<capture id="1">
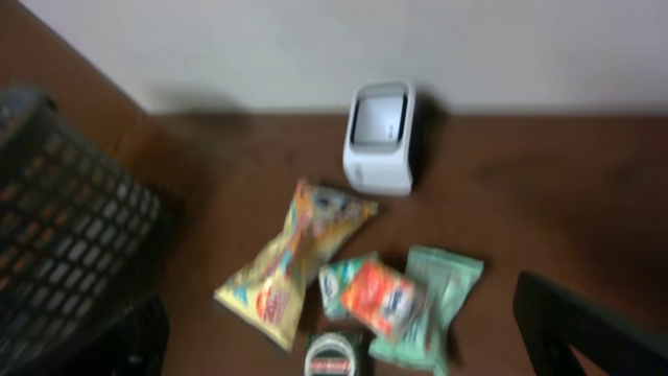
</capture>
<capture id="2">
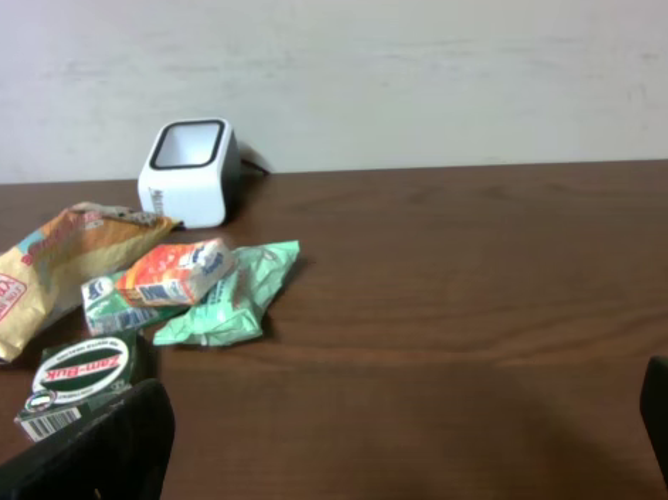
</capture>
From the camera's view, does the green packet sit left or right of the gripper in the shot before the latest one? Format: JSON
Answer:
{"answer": "right"}
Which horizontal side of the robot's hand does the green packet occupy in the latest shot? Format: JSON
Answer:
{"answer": "left"}
